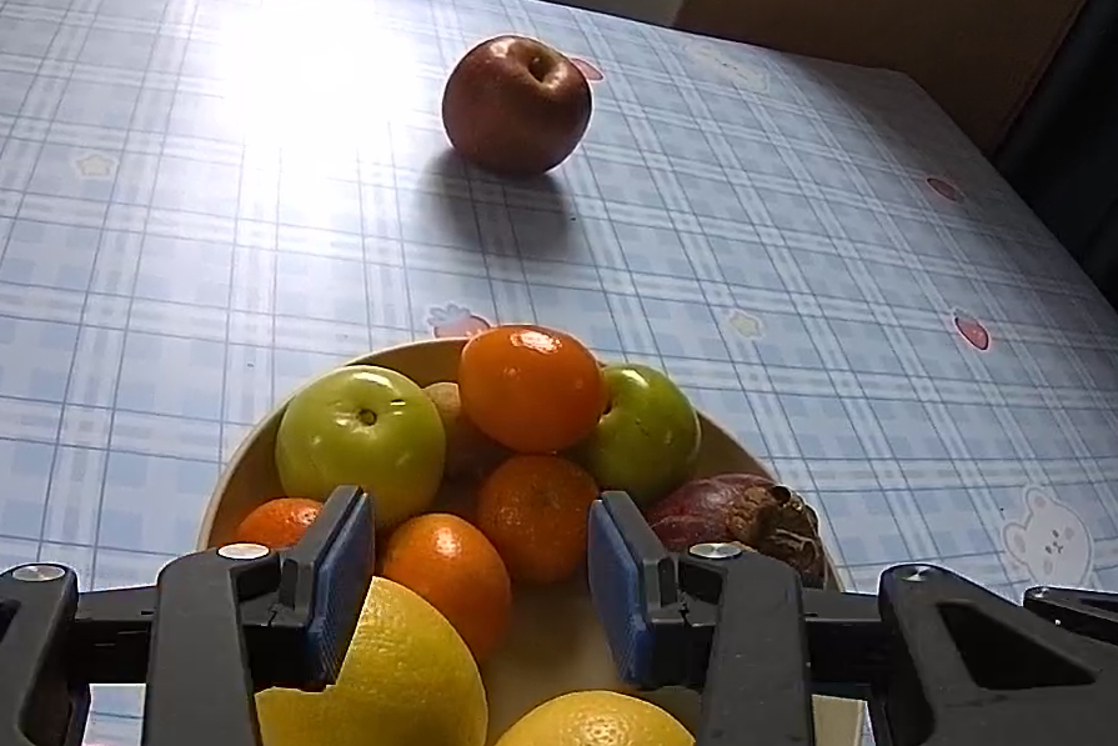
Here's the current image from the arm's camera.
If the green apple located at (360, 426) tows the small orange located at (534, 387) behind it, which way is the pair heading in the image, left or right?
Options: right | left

left

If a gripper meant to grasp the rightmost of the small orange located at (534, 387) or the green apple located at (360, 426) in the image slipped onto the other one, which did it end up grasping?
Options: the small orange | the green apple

the green apple

